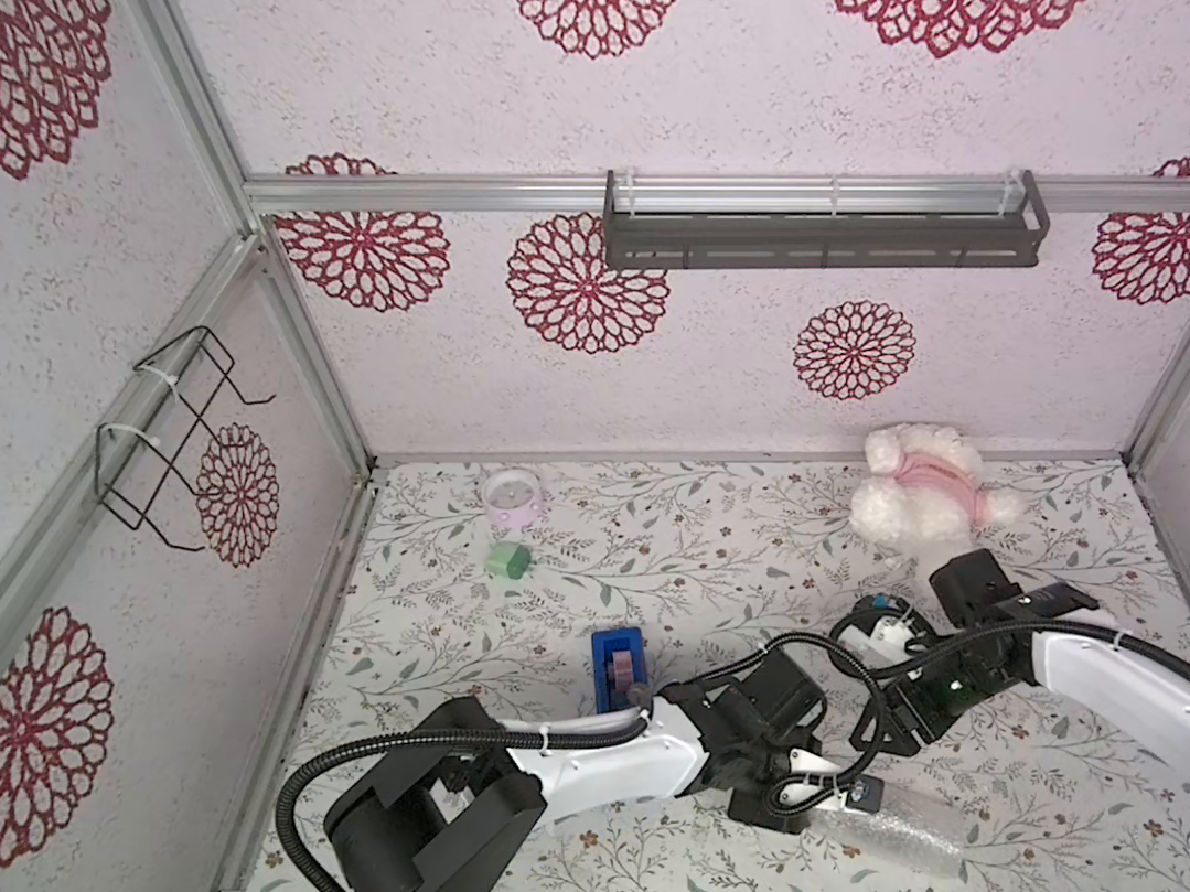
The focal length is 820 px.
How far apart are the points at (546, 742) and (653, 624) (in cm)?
54.9
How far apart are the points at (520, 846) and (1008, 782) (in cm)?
63.1
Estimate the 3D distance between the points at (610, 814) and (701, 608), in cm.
29.0
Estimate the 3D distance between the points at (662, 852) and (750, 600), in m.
0.34
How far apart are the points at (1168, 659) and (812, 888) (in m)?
0.45
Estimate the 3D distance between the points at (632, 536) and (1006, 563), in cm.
51.5
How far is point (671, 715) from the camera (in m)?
0.64
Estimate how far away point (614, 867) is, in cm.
85.9
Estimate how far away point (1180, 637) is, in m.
1.04
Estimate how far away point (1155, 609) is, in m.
1.07
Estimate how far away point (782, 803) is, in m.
0.77
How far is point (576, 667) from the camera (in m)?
1.01
